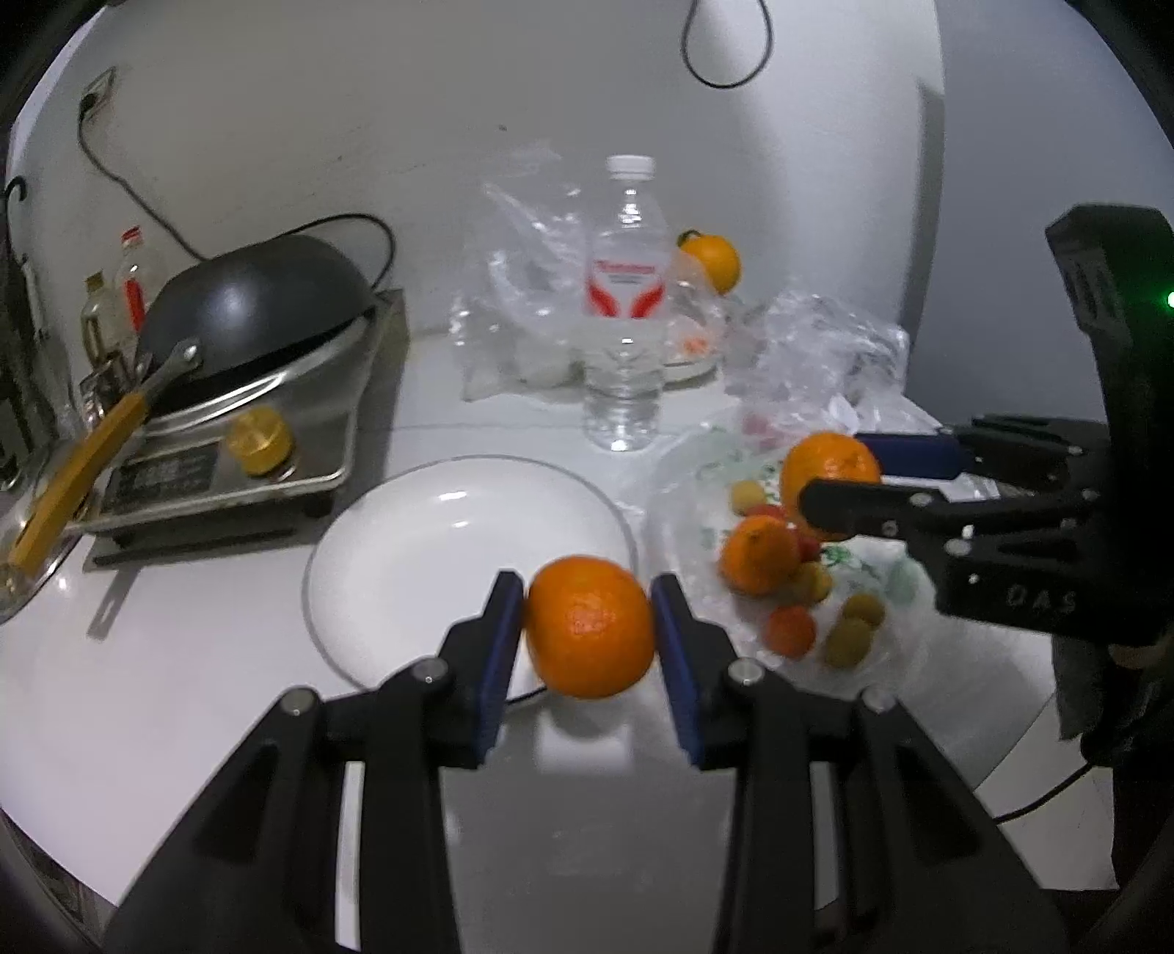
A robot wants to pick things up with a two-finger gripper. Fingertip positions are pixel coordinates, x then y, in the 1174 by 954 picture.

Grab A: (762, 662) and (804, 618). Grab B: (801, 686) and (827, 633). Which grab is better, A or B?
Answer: A

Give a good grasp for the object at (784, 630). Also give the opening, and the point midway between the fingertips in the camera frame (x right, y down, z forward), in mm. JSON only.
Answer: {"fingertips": [[749, 668], [817, 614]], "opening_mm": 57, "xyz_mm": [106, 87, 207]}

